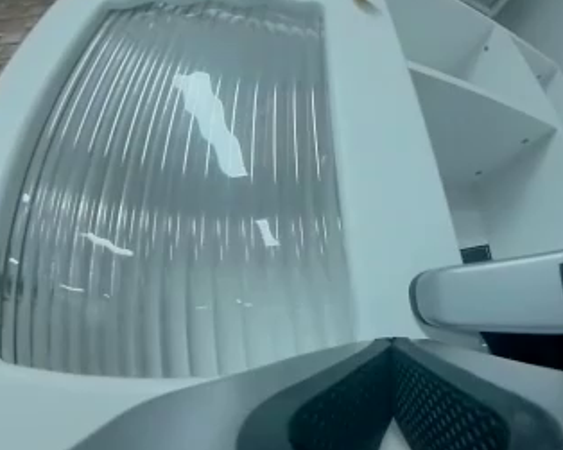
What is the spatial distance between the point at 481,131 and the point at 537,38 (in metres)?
1.031

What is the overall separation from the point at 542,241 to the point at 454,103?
0.314m

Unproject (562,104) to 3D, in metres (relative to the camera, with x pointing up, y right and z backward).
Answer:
(0.326, 0.705, -0.410)

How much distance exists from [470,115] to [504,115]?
0.061 meters

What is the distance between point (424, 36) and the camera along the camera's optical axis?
1.489 ft

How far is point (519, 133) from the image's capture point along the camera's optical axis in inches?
12.21

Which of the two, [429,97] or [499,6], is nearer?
[429,97]

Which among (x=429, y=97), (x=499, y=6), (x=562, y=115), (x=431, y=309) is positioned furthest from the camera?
(x=499, y=6)

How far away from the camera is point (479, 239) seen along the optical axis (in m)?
0.447

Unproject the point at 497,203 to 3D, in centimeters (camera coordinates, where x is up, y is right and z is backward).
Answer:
(4.0, 42.6, -42.3)

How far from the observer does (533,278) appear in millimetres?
68

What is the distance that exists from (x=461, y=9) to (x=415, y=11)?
10.5 cm

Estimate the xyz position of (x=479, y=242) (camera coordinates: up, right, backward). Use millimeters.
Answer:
(-43, 390, -443)

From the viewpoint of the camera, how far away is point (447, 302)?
0.301 feet

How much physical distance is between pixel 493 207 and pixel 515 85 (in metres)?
0.267

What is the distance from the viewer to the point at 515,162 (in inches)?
14.64

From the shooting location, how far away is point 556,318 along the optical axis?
2.38 inches

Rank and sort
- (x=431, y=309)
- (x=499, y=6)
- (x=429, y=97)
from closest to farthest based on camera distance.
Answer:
(x=431, y=309) < (x=429, y=97) < (x=499, y=6)

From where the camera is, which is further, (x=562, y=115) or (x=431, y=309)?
(x=562, y=115)

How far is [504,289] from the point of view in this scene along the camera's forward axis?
0.075m

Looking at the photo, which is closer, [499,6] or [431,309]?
[431,309]

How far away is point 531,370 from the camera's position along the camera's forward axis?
2.04 inches

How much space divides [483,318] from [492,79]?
2.011 ft
